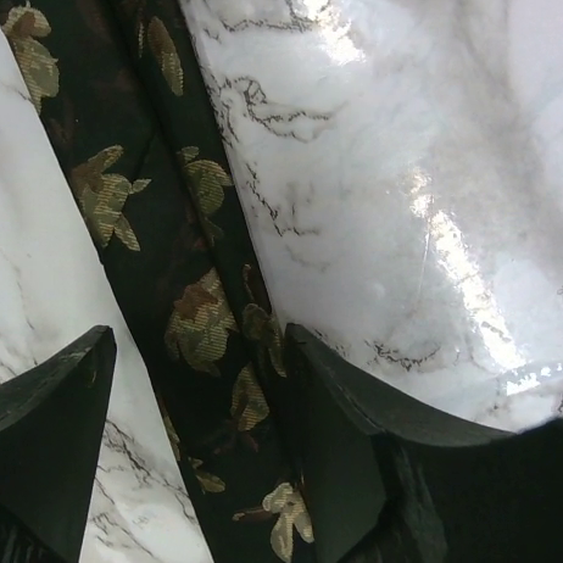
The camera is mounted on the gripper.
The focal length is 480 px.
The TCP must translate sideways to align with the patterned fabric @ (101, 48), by 2.4 centimetres to the left.
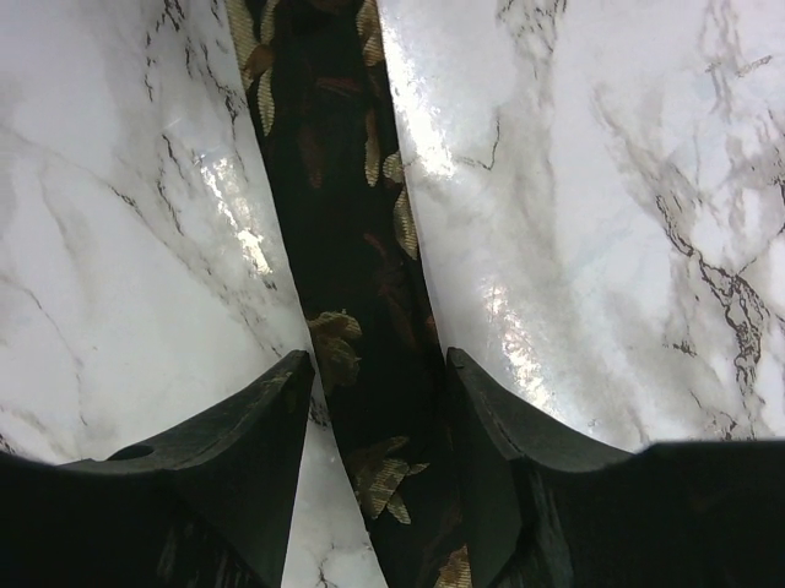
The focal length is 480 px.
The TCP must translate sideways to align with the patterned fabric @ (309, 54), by 1.8 centimetres to the left.
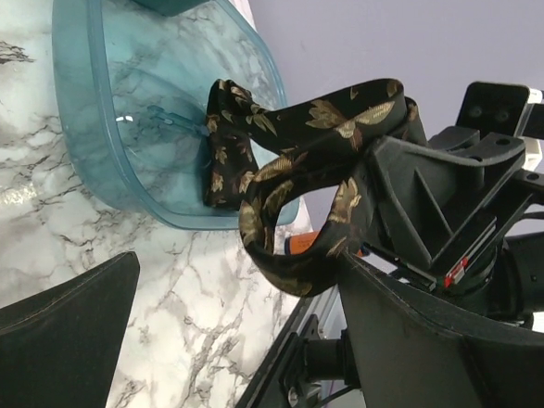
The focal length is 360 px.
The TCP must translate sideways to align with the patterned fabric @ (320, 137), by 3.7 centimetres to the right.
